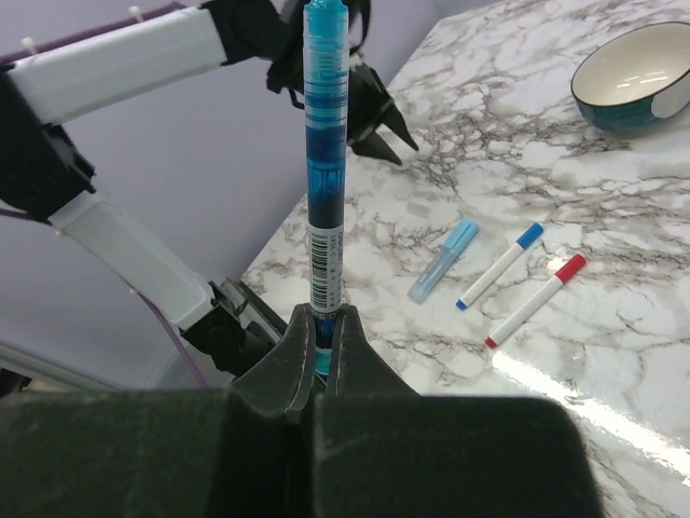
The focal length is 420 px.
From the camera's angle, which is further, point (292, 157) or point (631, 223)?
point (292, 157)

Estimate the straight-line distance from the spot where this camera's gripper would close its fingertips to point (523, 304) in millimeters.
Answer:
312

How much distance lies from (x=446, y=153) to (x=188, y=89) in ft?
1.490

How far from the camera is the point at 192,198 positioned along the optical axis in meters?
0.782

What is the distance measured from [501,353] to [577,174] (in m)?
0.219

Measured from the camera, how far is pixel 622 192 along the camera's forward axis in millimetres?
417

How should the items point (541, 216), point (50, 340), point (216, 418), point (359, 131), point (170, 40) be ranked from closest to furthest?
1. point (216, 418)
2. point (170, 40)
3. point (541, 216)
4. point (359, 131)
5. point (50, 340)

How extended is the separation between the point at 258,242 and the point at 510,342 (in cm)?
59.1

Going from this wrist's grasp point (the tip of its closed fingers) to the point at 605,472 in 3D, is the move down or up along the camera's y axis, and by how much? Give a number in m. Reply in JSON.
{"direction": "down", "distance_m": 0.133}

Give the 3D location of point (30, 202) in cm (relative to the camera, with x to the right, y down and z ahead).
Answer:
(-29.4, -5.5, 38.8)

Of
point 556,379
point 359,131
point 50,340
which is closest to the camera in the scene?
point 556,379

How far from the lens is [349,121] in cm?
51.9

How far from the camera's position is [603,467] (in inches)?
12.02

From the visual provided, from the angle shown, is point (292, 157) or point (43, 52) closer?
point (43, 52)

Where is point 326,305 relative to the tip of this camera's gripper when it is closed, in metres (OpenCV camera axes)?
(0.000, -0.006, -0.023)

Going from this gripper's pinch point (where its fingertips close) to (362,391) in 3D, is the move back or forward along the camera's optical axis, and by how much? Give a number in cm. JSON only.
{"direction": "back", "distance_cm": 7.2}

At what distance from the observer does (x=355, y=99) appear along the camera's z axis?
506 millimetres

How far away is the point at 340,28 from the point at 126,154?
73.6 centimetres

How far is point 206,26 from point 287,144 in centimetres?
44.8

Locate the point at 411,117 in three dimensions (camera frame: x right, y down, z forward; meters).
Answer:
(0.114, -0.259, 0.760)

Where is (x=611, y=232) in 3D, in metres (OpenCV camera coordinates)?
(0.252, -0.027, 0.400)

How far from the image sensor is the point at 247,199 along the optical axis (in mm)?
836

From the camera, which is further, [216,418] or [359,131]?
[359,131]

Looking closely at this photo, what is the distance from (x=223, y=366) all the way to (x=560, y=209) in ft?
1.500

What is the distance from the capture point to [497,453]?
31mm

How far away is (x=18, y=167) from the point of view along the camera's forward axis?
372 millimetres

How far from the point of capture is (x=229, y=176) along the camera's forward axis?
0.805 m
